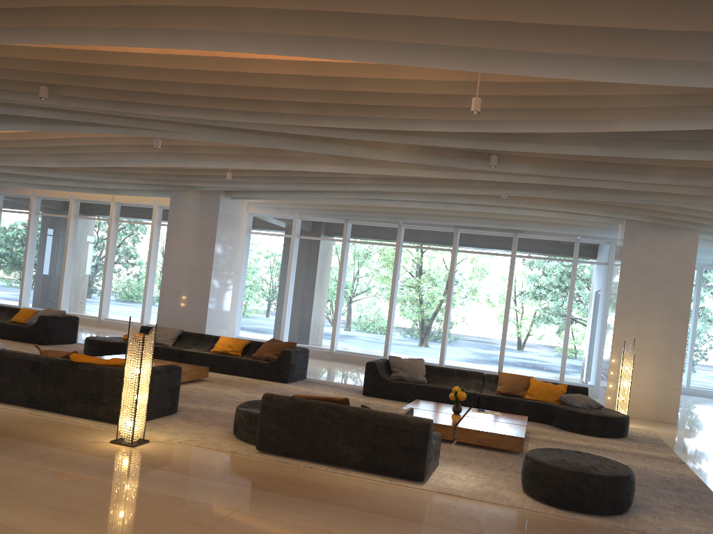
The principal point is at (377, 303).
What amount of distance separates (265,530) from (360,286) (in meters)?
11.5

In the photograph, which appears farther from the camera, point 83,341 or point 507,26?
point 83,341

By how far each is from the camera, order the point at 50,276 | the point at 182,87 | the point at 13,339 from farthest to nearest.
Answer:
the point at 50,276, the point at 13,339, the point at 182,87

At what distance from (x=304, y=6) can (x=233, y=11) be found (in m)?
0.69

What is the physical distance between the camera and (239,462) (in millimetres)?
5601

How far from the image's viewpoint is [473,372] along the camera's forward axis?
34.3 ft

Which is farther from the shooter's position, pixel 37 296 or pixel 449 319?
pixel 37 296

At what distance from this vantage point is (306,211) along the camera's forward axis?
15433 millimetres

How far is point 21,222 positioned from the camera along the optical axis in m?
18.2

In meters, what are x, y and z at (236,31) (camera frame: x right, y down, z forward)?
(-1.16, -2.23, 5.07)

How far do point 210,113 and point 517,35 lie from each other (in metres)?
4.02

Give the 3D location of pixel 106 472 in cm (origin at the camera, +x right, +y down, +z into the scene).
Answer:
(-216, 135, 492)

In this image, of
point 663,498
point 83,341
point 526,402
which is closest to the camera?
point 663,498

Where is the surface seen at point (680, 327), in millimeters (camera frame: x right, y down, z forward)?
(5423, 440, 11062)

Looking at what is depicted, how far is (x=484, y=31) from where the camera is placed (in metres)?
4.63

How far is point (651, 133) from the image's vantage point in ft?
21.8

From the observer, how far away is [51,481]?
457 centimetres

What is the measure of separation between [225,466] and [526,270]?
10.4 m

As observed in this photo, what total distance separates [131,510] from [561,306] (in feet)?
38.2

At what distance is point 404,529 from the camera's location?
14.5ft

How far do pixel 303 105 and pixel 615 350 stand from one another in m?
7.49

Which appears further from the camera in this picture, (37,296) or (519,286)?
(37,296)

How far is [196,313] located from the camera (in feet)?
44.7
